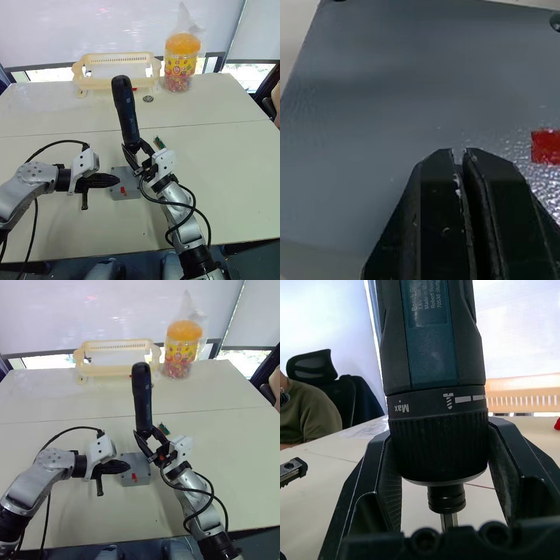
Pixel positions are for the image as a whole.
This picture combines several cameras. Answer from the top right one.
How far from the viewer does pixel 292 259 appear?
0.349 feet

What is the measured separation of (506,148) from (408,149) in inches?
0.87

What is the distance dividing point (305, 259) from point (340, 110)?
34 millimetres

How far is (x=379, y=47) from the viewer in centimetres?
11.9

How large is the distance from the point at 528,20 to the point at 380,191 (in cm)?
6.1

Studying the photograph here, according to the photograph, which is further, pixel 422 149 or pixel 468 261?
pixel 422 149

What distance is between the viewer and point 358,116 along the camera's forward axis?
10.8cm

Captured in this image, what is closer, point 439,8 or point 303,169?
point 303,169

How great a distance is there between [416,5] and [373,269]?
81 millimetres

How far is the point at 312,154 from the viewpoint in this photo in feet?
0.339

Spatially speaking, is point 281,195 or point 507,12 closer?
point 281,195

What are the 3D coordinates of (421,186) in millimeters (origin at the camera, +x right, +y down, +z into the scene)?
(0, 8, 81)

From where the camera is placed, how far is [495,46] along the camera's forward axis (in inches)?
4.73

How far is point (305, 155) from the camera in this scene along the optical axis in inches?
4.06

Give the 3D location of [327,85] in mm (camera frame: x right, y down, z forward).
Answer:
(-22, -13, 112)

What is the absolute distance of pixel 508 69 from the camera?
11.6 cm

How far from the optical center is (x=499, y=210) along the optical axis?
0.237ft
